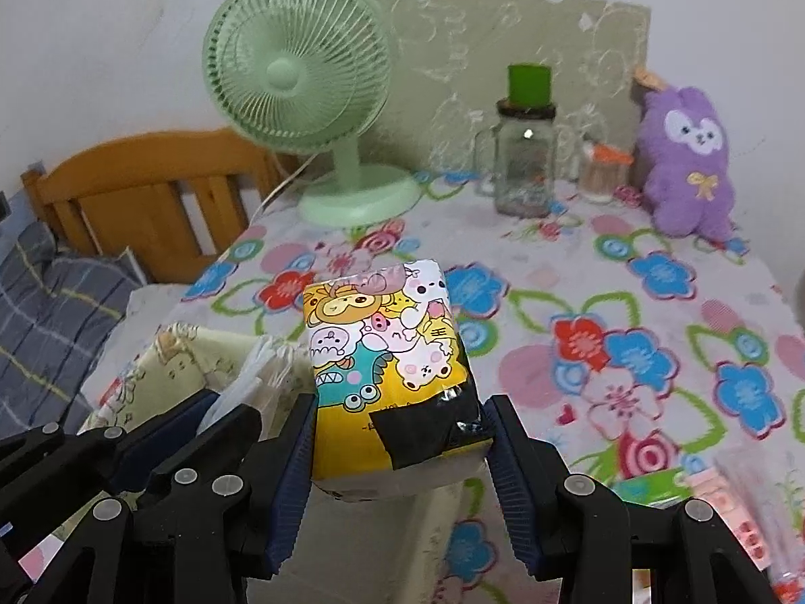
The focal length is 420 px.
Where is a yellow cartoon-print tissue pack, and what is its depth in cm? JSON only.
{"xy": [399, 424], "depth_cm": 10.7}
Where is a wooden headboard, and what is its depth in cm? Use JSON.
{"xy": [115, 196], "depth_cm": 78.5}
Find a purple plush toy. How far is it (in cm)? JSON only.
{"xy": [688, 189], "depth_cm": 41.1}
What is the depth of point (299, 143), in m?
0.436
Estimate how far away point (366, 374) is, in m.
0.118
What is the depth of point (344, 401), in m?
0.112
